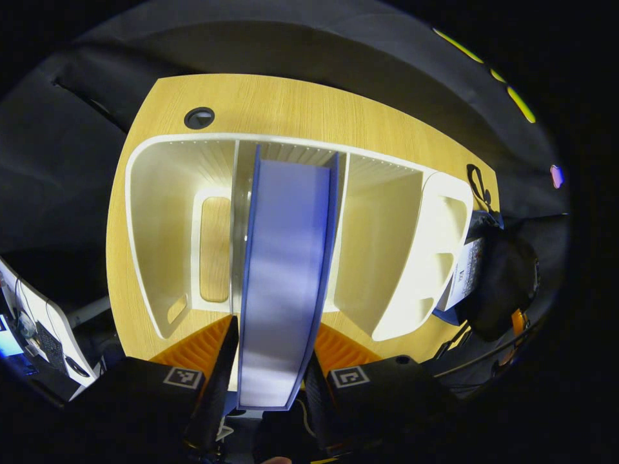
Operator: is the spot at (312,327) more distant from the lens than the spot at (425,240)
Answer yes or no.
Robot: No
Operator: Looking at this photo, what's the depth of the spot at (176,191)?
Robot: From the lens, the spot at (176,191) is about 18.7 centimeters away.
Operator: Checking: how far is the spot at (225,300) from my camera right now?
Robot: The distance between the lens and the spot at (225,300) is 26.9 centimeters.
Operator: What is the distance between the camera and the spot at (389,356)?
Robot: The spot at (389,356) sits 37.6 centimeters from the camera.
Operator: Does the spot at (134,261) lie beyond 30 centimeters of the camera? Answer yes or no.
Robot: No
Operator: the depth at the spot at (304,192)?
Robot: From the lens, the spot at (304,192) is about 11.3 centimeters away.
